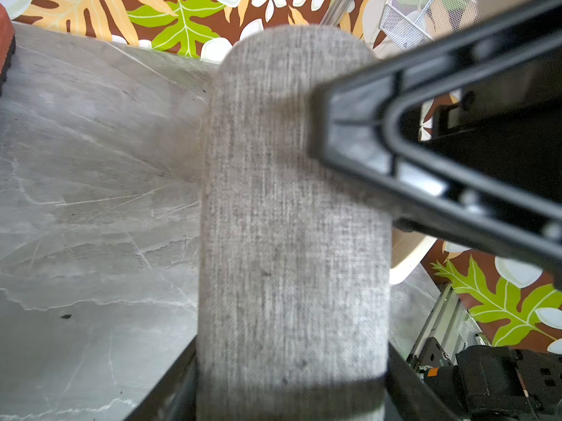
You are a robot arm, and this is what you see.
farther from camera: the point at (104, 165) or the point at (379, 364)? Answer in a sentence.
I'd go with the point at (104, 165).
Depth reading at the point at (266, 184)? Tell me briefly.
6.3 centimetres.
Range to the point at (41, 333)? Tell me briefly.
Close to 21.5 centimetres.
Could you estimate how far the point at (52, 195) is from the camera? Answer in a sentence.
The depth is 27.0 centimetres.
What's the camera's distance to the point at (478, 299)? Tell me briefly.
Somewhere near 56.4 centimetres.
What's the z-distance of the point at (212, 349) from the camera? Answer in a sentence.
The point at (212, 349) sits about 6.4 centimetres away.
